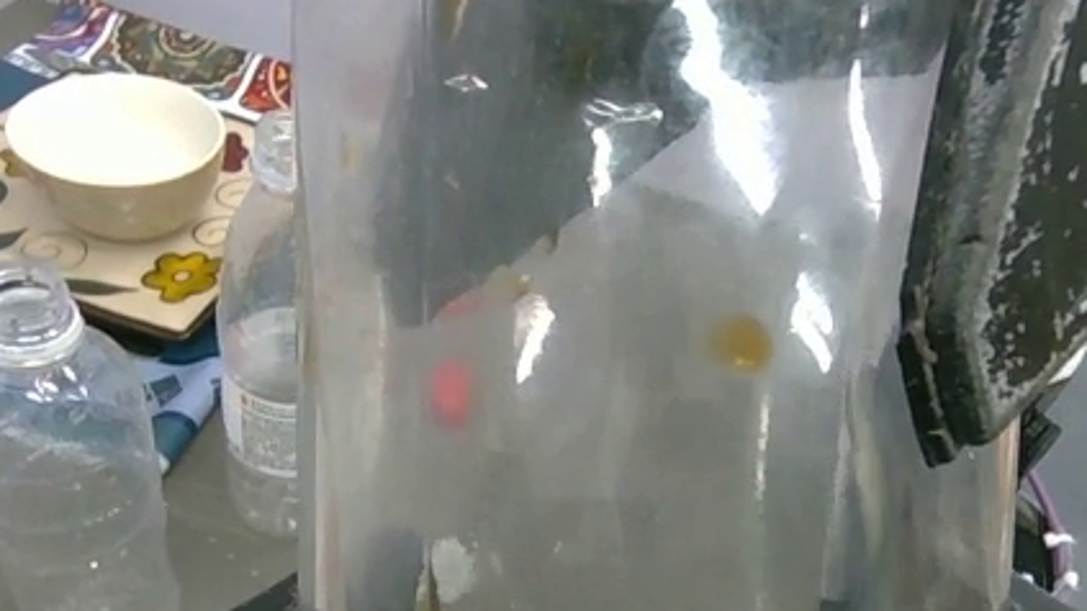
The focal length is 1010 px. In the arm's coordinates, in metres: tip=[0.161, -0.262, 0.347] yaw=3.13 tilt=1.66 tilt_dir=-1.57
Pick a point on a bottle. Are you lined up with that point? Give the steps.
Bottle: pixel (44, 399)
Going straight down, the gripper lands at: (654, 549)
Gap right in the picture ≈ -0.181 m
Gap up in the picture ≈ 0.147 m
Picture right, in the arm's axes = (cos(yaw), sin(yaw)) = (cos(3.13), sin(3.13)) = (-1.000, 0.012)
Picture up, in the arm's axes = (-sin(yaw), cos(yaw)) = (-0.012, -1.000)
Move = gap right · picture right + gap up · picture up = -0.181 · (-1.000, 0.012) + 0.147 · (-0.012, -1.000) = (0.179, -0.149) m
New position = tip + move = (0.161, -0.262) + (0.179, -0.149) = (0.340, -0.411) m
Distance to move = √(0.179² + (-0.149)²) = 0.233 m
Lined up (within 0.02 m)? 0.233 ≥ 0.02, so no
